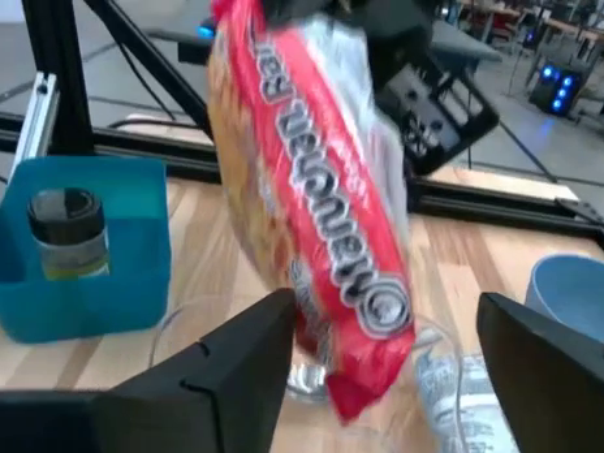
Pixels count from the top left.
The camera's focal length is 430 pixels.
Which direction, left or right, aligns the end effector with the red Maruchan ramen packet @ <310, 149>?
left

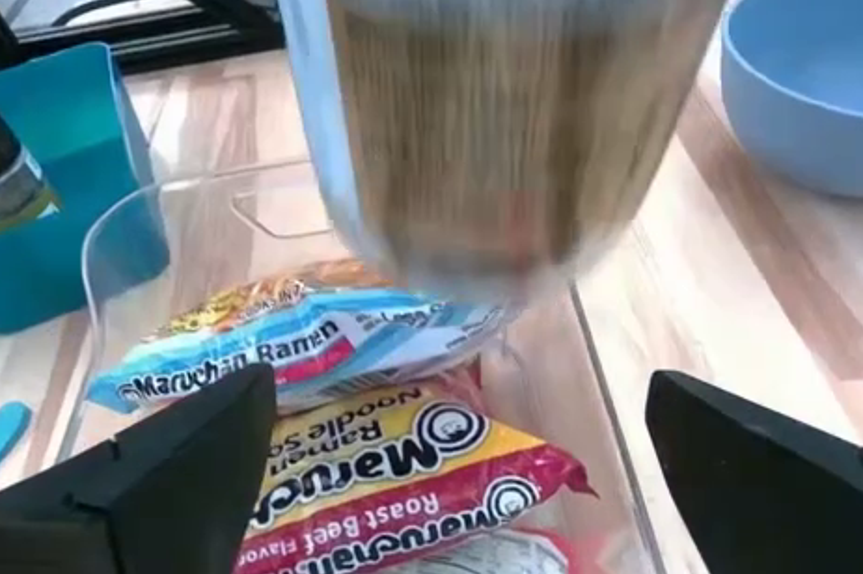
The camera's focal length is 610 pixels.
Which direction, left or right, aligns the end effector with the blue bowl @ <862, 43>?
right

